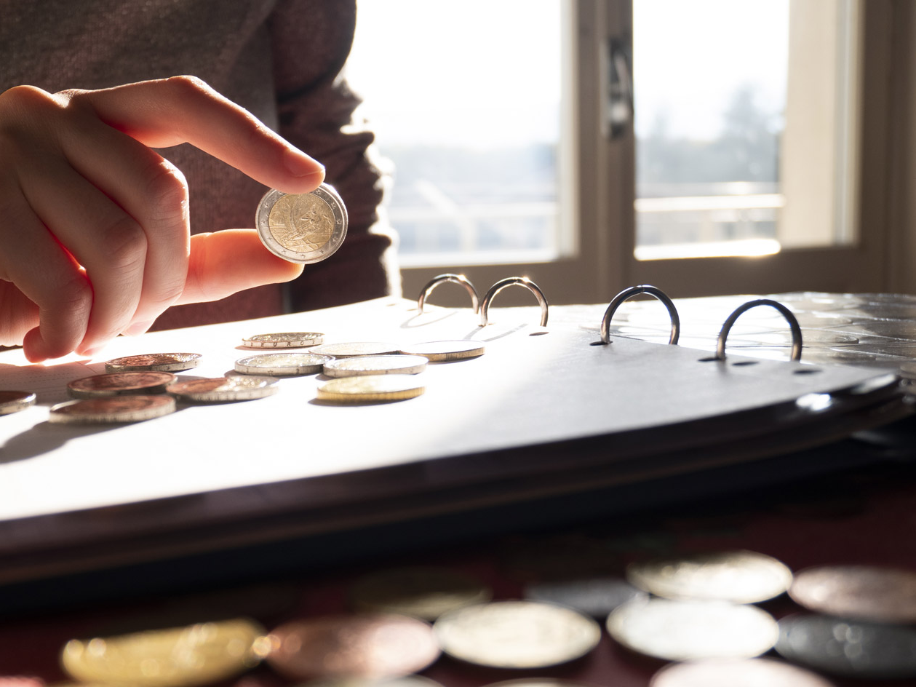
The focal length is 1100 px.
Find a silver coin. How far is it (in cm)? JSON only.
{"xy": [693, 629], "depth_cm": 14.6}
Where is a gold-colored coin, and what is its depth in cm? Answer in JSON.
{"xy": [169, 656], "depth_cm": 14.3}
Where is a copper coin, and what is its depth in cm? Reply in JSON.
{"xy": [353, 647], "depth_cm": 14.4}
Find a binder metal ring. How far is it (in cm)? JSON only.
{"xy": [751, 305], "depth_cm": 26.5}
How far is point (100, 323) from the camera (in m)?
0.36
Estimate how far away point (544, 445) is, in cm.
18.1
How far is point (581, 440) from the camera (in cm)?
18.3
